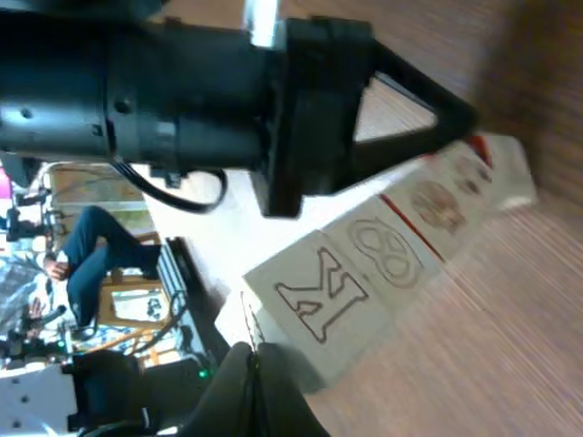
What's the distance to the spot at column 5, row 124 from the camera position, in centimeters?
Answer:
13.2 cm
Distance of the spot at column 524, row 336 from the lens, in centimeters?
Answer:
19.0 cm
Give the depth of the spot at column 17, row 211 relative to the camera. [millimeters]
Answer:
1802 mm
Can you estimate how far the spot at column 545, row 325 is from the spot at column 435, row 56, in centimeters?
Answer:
14.4 cm
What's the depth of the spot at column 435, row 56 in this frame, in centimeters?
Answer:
21.9 cm
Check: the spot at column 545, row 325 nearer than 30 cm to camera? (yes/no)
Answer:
yes
